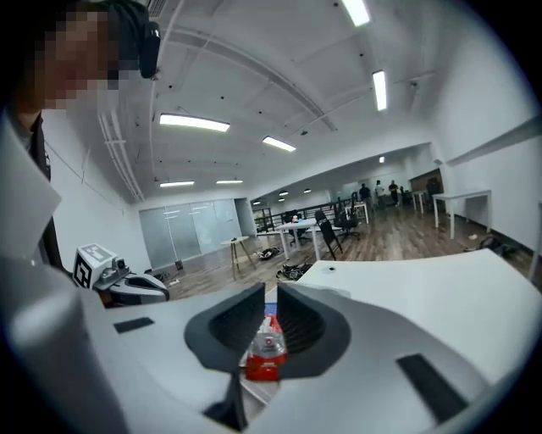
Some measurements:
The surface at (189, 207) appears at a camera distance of 189.5 in.
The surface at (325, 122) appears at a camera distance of 119.5 in.
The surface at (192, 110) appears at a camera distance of 78.6 in.
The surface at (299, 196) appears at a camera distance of 222.0 in.
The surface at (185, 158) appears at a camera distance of 146.7 in.
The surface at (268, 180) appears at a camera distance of 220.4 in.
